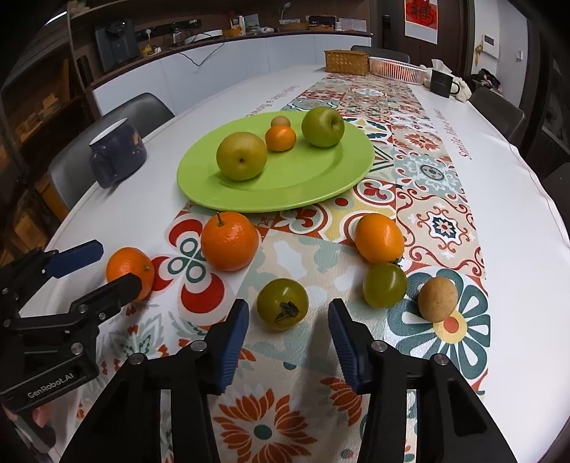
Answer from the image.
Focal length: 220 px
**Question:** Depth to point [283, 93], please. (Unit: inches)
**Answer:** 18 inches

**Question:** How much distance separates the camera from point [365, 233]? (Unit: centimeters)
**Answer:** 14 centimeters

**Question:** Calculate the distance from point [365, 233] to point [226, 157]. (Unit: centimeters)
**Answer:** 14 centimeters

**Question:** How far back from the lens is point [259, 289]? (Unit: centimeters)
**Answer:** 15 centimeters

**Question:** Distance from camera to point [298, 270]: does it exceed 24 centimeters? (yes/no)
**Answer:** no

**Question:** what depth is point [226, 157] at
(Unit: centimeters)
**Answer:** 19 centimeters

